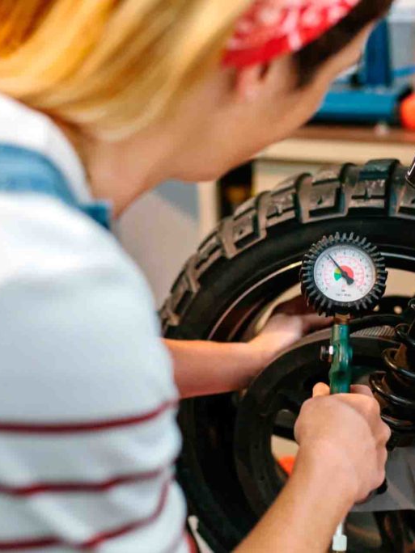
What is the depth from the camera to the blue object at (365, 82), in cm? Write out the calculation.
Opposite edges: (386, 18), (311, 122)
Physical size across the view ≈ 26.6 cm
Size in pixels = √((386 - 311)² + (122 - 18)²) = 128 px
Focal length ≈ 780 px
Distance from the camera = focal length · physical size / size in pixels = 780 · 26.6 / 128 = 162.1 cm
